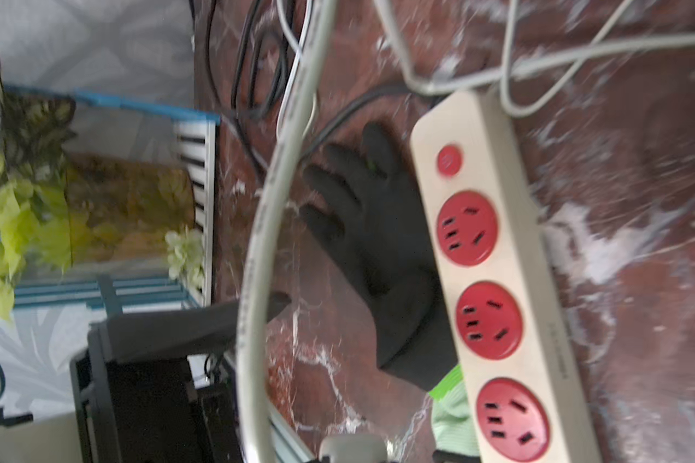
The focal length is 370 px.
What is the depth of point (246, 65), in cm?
45.7
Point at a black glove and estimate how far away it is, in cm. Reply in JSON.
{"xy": [372, 232], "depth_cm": 26.7}
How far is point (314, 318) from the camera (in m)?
0.368
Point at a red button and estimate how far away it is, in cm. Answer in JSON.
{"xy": [448, 159], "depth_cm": 19.6}
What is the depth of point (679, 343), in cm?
15.0
